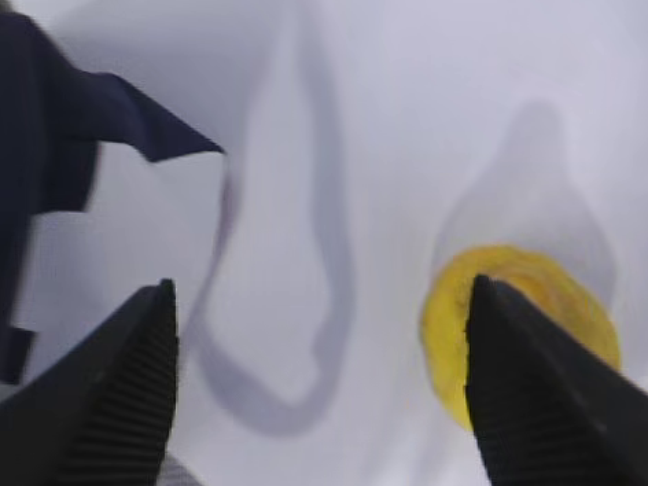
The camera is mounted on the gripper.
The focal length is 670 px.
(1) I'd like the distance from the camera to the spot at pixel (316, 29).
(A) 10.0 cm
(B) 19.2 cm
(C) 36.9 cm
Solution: C
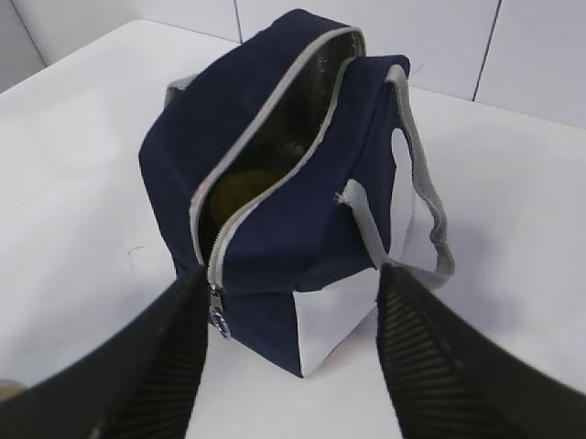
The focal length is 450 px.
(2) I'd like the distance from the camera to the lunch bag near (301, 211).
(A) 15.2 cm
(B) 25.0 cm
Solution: B
